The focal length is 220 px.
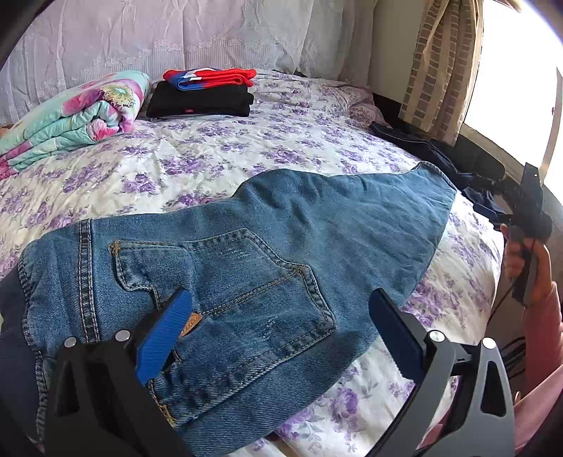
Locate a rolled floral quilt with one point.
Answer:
(77, 113)

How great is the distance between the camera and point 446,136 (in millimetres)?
665

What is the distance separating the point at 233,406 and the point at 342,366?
57 mm

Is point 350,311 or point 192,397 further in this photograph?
point 350,311

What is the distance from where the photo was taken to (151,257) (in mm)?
110

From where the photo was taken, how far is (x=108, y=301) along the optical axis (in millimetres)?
80

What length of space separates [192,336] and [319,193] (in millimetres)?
170

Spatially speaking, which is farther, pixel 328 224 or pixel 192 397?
pixel 328 224

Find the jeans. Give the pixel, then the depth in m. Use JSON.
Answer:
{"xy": [267, 246], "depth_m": 0.146}

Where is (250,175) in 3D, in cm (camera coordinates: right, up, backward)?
(-3.7, 7.3, -27.0)

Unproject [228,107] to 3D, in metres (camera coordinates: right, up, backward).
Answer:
(-0.133, 0.322, -0.483)

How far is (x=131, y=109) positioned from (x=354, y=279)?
46.4cm

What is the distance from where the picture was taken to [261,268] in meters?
0.13

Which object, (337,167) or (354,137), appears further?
(354,137)

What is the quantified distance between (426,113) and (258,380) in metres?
1.01

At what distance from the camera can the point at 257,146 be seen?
0.35 m

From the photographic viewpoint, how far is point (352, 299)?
5.04 inches

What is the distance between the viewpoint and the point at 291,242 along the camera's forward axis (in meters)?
0.16

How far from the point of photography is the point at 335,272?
5.66 inches

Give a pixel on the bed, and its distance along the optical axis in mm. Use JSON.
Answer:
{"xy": [218, 155], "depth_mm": 304}
